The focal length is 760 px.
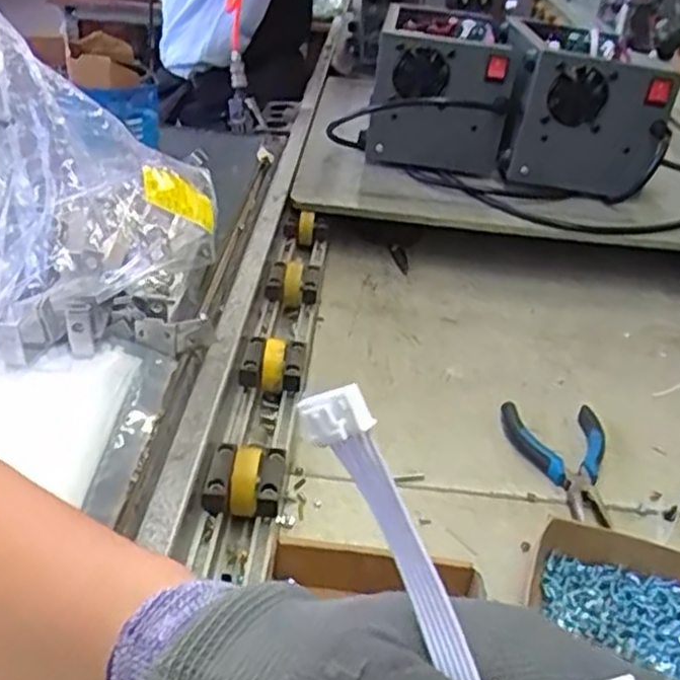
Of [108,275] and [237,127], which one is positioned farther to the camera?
[237,127]

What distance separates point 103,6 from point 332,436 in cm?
181.6

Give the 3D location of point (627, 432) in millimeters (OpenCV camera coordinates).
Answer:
(262, 84, 694)

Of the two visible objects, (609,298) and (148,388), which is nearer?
(148,388)

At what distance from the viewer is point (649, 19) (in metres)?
1.44

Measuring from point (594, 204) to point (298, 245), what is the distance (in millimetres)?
365

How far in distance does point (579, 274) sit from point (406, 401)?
336 mm

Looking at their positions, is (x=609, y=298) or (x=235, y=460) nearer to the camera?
(x=235, y=460)

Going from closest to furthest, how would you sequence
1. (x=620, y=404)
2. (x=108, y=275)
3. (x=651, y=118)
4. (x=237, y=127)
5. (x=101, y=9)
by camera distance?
(x=108, y=275), (x=620, y=404), (x=651, y=118), (x=237, y=127), (x=101, y=9)

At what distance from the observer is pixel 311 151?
995 mm

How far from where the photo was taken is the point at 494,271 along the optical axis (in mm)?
909

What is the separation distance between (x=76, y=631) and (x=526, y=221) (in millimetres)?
758

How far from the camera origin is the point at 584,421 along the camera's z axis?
687 millimetres

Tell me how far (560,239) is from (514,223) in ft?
0.20

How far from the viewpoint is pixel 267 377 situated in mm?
638

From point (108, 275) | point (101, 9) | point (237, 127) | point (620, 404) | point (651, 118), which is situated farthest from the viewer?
point (101, 9)

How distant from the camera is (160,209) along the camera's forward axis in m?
0.65

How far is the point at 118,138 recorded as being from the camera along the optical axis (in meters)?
0.68

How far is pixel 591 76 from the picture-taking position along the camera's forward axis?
0.86 m

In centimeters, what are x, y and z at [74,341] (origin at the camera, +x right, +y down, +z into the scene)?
(-18.9, 0.1, 53.7)

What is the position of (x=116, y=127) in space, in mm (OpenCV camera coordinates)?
(-202, -192, 678)

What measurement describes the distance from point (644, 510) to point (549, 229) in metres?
0.38

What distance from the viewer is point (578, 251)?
0.90 m
